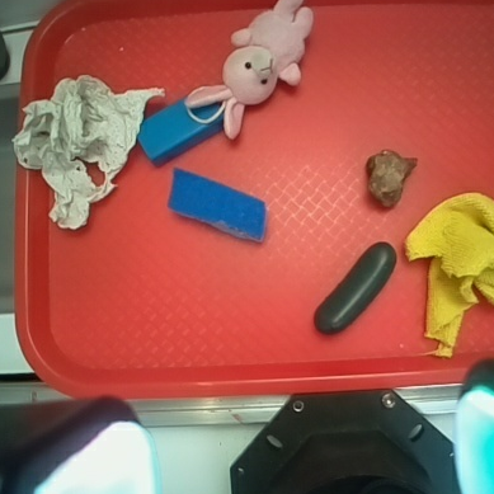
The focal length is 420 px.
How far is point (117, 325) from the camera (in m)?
0.281
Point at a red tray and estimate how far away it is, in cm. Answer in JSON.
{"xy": [441, 67], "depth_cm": 29.7}
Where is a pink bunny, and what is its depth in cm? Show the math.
Location: (269, 52)
Opposite edges: (214, 102), (312, 18)
Apparent size = sqrt((312 - 214)**2 + (102 - 18)**2) = 129 px
True size ~ 9.0 cm
Depth = focal length * true size / apparent size = 420 * 9.0 / 129 = 29.3 cm
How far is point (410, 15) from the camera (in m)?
0.302
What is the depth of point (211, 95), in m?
0.278
